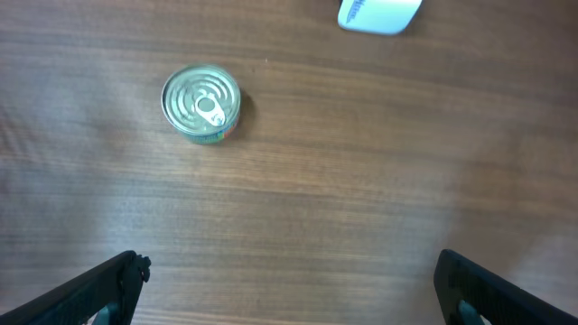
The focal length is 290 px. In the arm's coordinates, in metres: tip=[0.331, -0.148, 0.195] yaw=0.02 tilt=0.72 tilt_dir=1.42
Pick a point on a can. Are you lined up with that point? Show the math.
Can: pixel (201, 91)
Spot straight below the gripper: (257, 247)
Offset right in the image ≈ -0.062 m
Offset up in the image ≈ 0.149 m
Image right, in the arm's axes = (cos(yaw), sin(yaw)) = (cos(0.02), sin(0.02)) = (1.000, 0.020)
Image up, in the arm's axes = (-sin(yaw), cos(yaw)) = (-0.020, 1.000)
Move = offset right * image right + offset up * image up = -0.062 * (1.000, 0.020) + 0.149 * (-0.020, 1.000) = (-0.065, 0.148) m
Target = tip + move = (0.331, -0.148) + (-0.065, 0.148) = (0.266, 0.000) m
Distance to move = sqrt((-0.065)^2 + 0.148^2) = 0.162 m
Lined up (within 0.02 m)? 0.162 >= 0.02, so no
